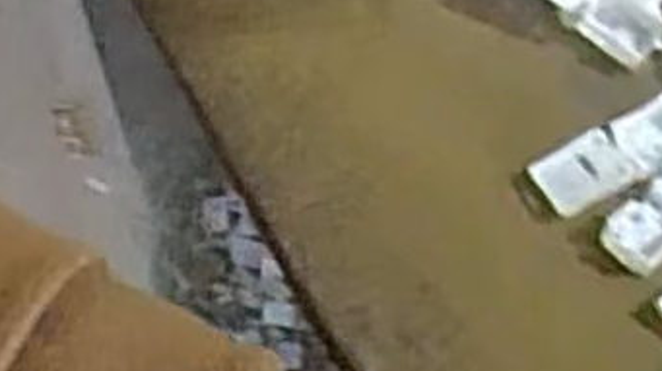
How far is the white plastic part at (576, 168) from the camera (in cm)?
41.1
